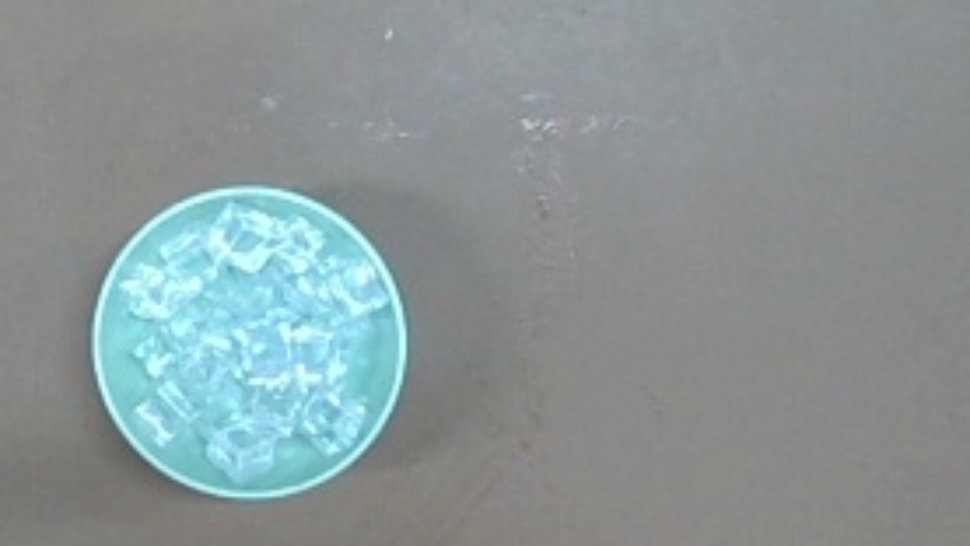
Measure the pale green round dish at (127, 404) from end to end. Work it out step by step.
Physical size ≈ 13.6 cm
Edge pixels: (92, 343), (407, 343)
Apparent size = 407 − 92 = 315 px
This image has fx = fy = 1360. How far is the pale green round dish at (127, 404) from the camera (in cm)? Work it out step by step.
Depth = focal length × physical size ÷ apparent size = 1360 × 13.6 ÷ 315 = 58.7 cm
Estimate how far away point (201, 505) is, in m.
0.64
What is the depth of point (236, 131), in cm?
61.9
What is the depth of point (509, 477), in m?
0.64
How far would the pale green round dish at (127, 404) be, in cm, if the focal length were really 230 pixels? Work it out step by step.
Depth = focal length × physical size ÷ apparent size = 230 × 13.6 ÷ 315 = 9.9 cm
